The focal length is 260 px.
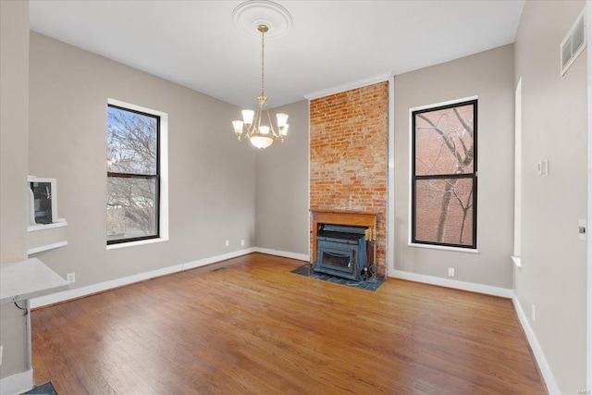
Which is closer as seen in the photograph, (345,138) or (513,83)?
(513,83)

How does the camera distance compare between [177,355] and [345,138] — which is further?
[345,138]

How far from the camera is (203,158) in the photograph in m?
4.90

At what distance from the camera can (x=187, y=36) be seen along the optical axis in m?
3.13

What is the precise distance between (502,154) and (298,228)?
347cm

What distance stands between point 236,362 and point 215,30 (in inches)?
133

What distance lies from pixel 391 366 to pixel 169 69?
4.58m

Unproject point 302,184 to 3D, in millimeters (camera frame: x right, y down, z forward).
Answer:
(120, -260, 5297)

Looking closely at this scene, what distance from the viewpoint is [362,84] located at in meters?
4.38

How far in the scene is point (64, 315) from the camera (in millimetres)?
2861

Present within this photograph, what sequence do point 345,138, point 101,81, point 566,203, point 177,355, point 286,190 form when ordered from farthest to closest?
point 286,190 → point 345,138 → point 101,81 → point 177,355 → point 566,203

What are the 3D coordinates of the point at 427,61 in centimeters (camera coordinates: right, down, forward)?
(187, -192, 374)

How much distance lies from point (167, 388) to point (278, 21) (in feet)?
11.3

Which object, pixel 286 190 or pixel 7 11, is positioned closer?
pixel 7 11

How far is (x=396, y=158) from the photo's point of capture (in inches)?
164

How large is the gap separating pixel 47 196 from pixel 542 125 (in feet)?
16.0

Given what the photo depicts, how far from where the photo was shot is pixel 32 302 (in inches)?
118

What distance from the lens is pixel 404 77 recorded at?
161 inches

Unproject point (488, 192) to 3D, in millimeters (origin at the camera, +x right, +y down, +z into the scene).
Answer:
(2517, -60, 3449)

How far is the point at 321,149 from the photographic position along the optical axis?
4.93 m

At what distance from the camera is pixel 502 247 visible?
3.37 metres

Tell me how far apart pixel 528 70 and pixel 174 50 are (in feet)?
12.9

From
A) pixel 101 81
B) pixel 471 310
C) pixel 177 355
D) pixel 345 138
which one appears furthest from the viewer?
pixel 345 138
